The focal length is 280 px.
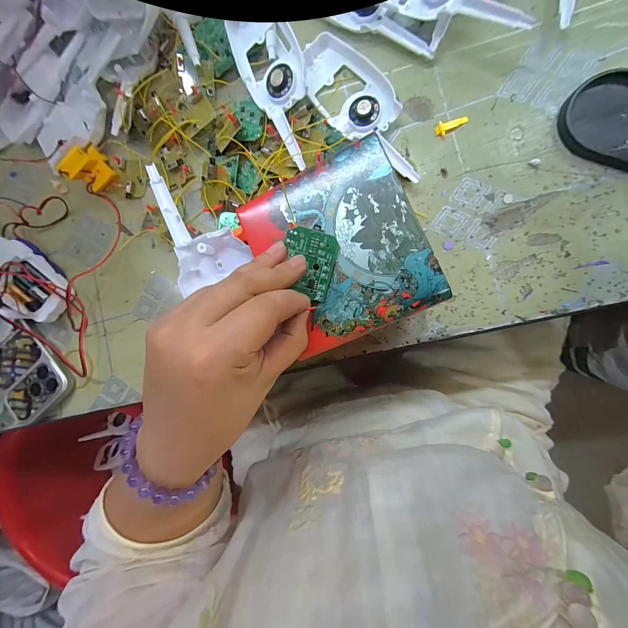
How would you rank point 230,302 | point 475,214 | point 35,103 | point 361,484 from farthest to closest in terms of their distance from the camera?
point 35,103 → point 475,214 → point 361,484 → point 230,302

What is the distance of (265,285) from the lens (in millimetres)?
149

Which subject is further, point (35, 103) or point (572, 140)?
point (35, 103)

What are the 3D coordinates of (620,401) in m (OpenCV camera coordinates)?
(0.835, 0.239, 0.761)

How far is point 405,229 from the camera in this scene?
0.173 metres

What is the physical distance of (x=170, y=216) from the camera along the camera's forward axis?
20.5cm

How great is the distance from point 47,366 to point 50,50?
349mm

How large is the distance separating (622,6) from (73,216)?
22.63 inches

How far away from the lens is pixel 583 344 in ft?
2.346

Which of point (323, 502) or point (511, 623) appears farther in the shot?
point (323, 502)

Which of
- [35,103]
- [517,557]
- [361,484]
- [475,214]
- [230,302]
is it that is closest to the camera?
[230,302]

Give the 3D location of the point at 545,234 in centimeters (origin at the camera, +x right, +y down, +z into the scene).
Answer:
(19.8, -6.8, 23.9)

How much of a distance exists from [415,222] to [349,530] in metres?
0.211

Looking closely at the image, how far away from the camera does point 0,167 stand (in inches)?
13.89

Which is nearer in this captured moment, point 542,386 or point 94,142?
point 94,142

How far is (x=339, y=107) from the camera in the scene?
277mm

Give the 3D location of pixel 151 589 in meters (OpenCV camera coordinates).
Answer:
(-0.111, 0.189, 0.192)

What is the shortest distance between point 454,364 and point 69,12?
1.933 ft

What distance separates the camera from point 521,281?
0.242 metres

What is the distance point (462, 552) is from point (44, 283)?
1.490ft

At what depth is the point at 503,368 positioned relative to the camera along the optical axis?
0.349m

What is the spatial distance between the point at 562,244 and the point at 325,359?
22.7 cm

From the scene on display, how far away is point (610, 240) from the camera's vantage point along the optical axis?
22.7cm
